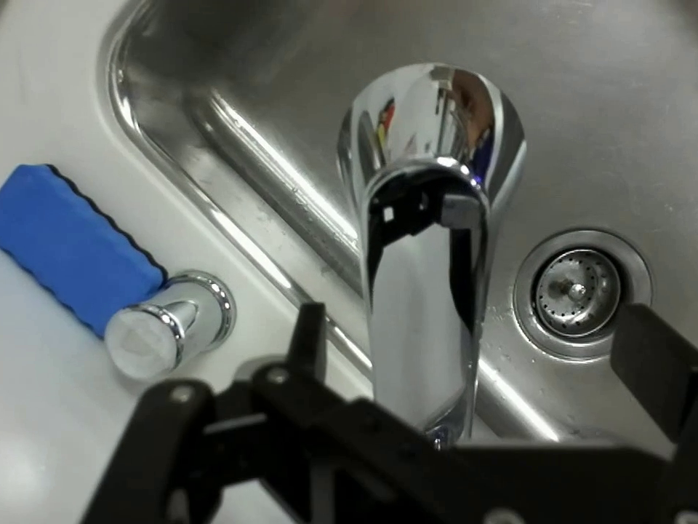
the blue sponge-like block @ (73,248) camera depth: 336 mm
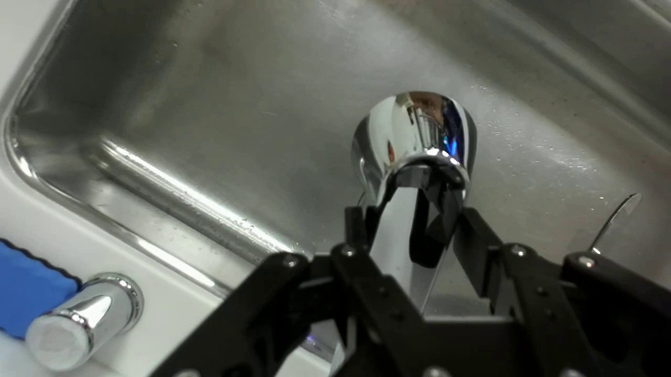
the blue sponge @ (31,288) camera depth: 300 mm
